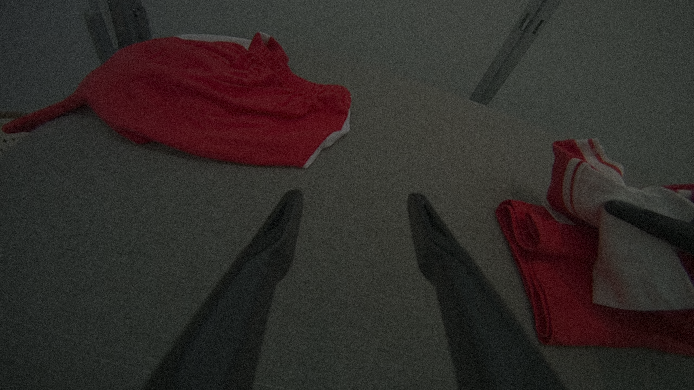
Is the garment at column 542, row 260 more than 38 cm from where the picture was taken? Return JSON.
{"result": false}
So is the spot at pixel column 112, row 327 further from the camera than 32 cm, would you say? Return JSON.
{"result": false}
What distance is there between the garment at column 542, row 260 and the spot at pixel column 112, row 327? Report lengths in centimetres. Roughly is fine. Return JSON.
{"result_cm": 31}
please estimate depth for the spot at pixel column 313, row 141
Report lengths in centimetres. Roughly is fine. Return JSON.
{"result_cm": 23}
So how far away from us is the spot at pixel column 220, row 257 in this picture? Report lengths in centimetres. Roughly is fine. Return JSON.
{"result_cm": 17}
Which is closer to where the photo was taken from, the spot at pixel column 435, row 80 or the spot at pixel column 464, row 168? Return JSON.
{"result": "spot at pixel column 464, row 168"}
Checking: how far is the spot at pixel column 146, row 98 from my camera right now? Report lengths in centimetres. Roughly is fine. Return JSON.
{"result_cm": 20}
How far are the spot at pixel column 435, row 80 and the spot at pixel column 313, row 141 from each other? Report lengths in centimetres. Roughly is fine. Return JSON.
{"result_cm": 60}
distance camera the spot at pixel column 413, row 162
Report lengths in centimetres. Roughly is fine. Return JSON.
{"result_cm": 26}
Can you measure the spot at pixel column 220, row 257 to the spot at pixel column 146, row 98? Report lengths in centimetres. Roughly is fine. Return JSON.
{"result_cm": 14}
